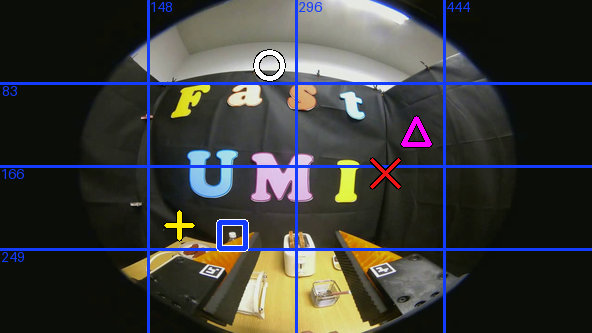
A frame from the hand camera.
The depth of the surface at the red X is 99.0cm.
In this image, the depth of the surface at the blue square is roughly 51.8cm.
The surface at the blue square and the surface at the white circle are 135.2cm apart.
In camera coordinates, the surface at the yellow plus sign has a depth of 70.9cm.
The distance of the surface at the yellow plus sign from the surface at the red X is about 151.2cm.
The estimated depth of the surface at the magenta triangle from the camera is 78.4cm.
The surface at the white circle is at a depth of 91.9cm.
